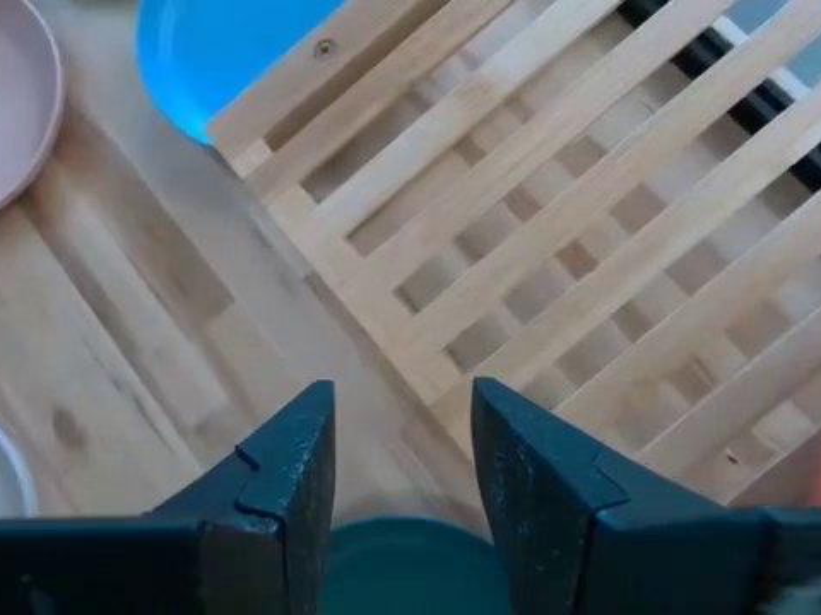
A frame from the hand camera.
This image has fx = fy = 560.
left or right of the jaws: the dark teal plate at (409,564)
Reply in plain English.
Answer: To reach the dark teal plate at (409,564), the hand has to go right.
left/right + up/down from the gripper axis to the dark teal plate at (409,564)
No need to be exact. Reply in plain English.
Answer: The alignment correction needed for the dark teal plate at (409,564) in the gripper's frame is 1 inch to the right and 8 inches down.
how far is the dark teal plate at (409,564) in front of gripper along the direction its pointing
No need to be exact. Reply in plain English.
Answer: In the pointing direction, the distance still to close between the jaws and the dark teal plate at (409,564) is 7 inches.
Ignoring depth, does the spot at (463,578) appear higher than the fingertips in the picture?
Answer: No.
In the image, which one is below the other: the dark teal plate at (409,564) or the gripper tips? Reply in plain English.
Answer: The dark teal plate at (409,564) appears below the gripper tips in the image.
